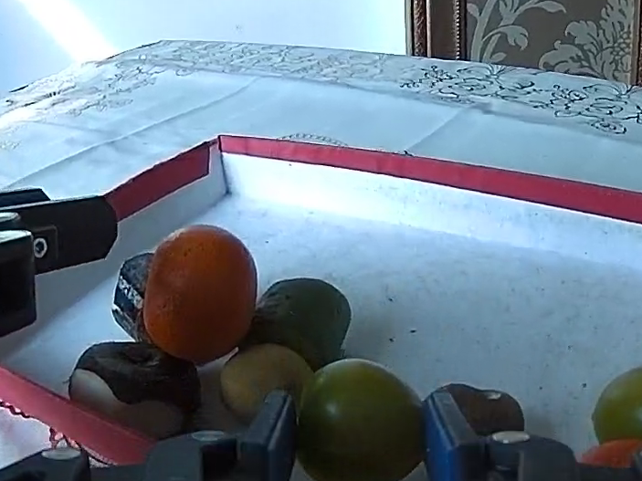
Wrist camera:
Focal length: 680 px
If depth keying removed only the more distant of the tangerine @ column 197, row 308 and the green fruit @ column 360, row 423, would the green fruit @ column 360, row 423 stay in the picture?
Yes.
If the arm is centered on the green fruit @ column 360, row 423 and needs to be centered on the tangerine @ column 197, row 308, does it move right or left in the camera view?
Left.
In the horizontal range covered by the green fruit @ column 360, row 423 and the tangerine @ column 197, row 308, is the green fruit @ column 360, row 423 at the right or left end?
Right.
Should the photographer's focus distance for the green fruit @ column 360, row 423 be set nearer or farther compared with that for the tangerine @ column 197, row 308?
Nearer.
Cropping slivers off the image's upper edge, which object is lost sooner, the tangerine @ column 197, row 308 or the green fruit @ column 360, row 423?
The tangerine.
